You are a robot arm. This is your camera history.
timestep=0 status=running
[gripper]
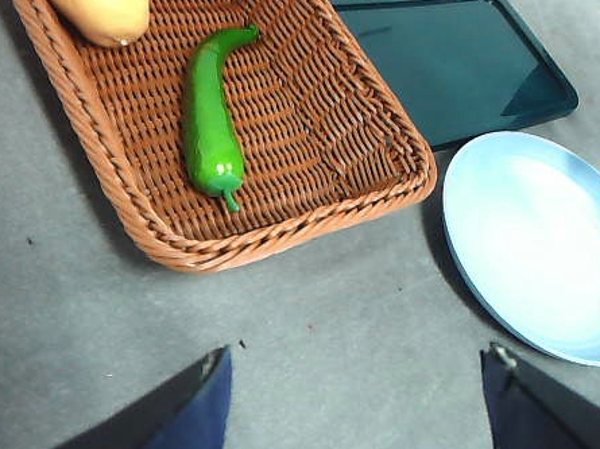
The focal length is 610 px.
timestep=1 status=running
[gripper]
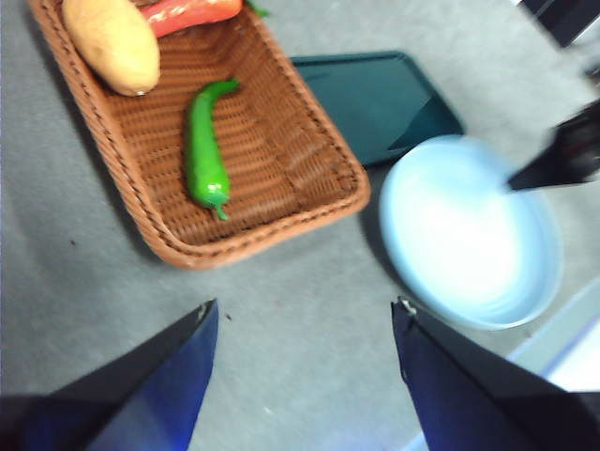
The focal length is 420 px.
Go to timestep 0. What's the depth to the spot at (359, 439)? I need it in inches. 13.3
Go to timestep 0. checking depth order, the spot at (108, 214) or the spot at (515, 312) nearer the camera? spot at (108, 214)
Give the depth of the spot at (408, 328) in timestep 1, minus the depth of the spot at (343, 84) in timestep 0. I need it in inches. -11.9
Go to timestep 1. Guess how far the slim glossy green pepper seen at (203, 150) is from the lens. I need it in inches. 13.5
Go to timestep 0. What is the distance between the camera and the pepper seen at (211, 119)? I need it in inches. 14.5
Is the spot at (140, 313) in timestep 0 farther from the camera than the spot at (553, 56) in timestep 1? No
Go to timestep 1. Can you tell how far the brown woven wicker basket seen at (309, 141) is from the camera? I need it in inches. 15.4
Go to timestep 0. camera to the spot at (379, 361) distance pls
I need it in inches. 14.4
